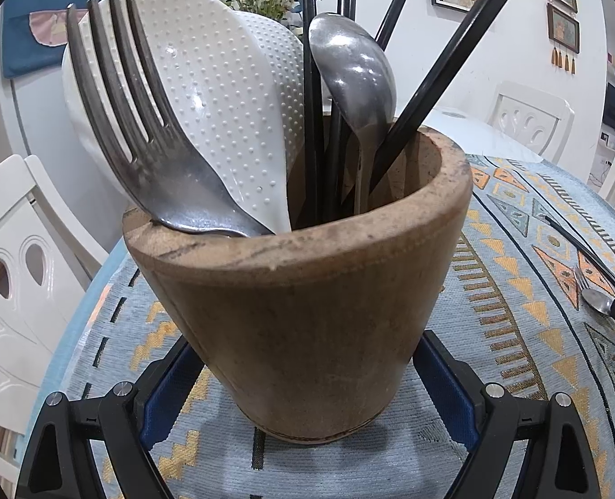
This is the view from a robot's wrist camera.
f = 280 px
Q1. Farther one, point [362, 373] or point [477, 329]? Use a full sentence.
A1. Looking at point [362, 373] and point [477, 329], the one further back is point [477, 329].

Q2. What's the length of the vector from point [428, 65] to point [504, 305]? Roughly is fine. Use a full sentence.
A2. The distance from point [428, 65] to point [504, 305] is 1022 mm.

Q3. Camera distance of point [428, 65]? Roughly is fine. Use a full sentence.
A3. Measured from the camera, point [428, 65] is 796 mm away.

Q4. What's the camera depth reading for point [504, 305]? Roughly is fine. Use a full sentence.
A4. Seen from the camera, point [504, 305] lies at a depth of 163 mm.

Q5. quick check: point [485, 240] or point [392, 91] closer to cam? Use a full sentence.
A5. For point [485, 240] versus point [392, 91], closer to the camera is point [392, 91].

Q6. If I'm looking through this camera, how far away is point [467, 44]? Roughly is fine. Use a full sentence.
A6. Along the camera's viewing axis, point [467, 44] is 57 mm out.

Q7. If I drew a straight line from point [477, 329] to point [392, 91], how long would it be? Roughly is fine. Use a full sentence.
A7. The segment joining point [477, 329] and point [392, 91] has a length of 155 mm.

